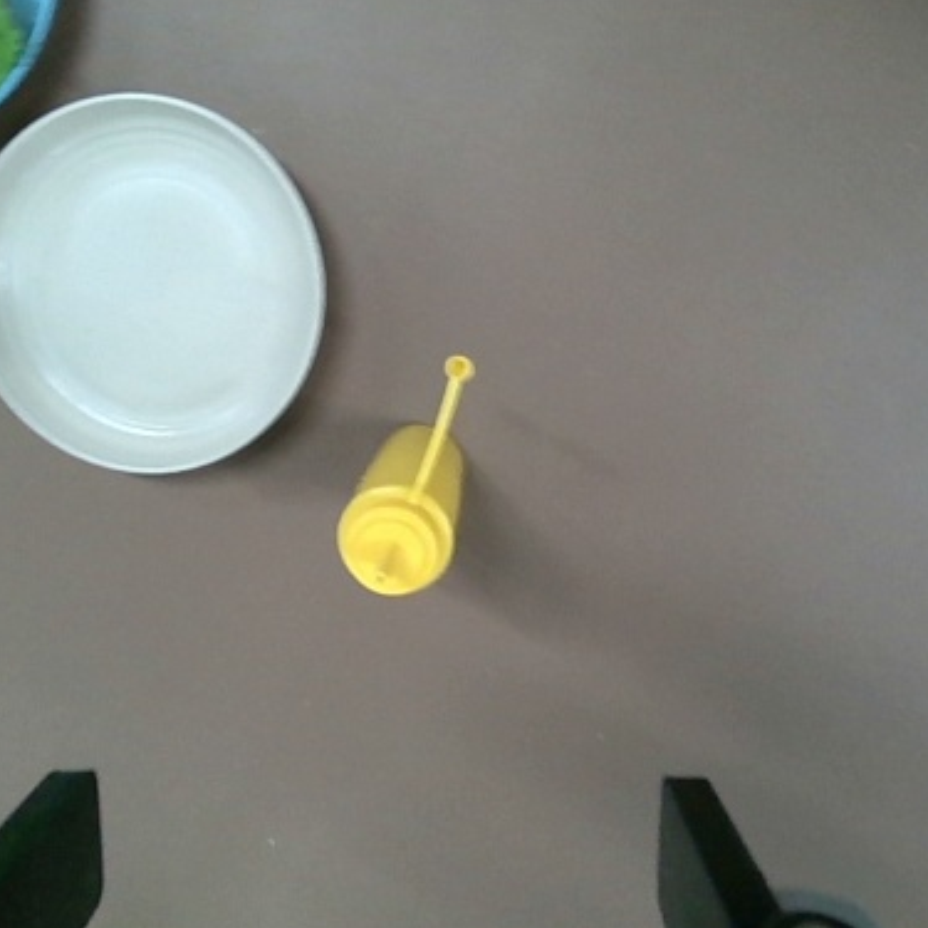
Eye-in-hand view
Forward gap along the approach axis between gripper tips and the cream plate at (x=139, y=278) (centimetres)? 37.6 centimetres along the approach axis.
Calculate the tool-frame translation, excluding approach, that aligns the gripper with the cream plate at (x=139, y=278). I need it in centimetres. The gripper should go 15.7 centimetres to the left and 11.1 centimetres up.
